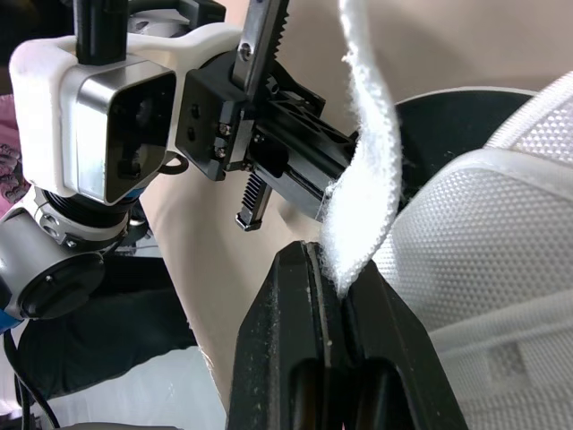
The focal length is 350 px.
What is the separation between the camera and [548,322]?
75 mm

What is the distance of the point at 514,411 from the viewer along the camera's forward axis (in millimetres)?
78

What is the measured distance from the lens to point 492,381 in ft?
0.266

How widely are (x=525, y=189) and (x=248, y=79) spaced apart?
0.097m

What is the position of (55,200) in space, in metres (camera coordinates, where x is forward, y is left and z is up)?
(0.219, 0.147, 0.010)

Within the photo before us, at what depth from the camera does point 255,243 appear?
0.240 m

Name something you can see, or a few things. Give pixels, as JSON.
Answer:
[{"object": "white strap", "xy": [372, 153]}]

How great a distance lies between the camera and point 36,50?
0.096 m

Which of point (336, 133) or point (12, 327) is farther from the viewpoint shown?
point (12, 327)

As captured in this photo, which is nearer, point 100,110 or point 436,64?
point 100,110

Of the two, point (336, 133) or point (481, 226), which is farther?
point (336, 133)

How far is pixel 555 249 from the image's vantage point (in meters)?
0.078

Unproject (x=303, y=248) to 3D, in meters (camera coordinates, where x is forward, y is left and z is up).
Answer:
(0.077, -0.004, -0.007)

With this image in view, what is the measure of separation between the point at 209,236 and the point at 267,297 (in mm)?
226

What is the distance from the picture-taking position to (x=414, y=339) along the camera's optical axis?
0.204 feet

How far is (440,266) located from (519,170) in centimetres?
3.1

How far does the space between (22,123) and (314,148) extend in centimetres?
9.3

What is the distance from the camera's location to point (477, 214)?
0.090m
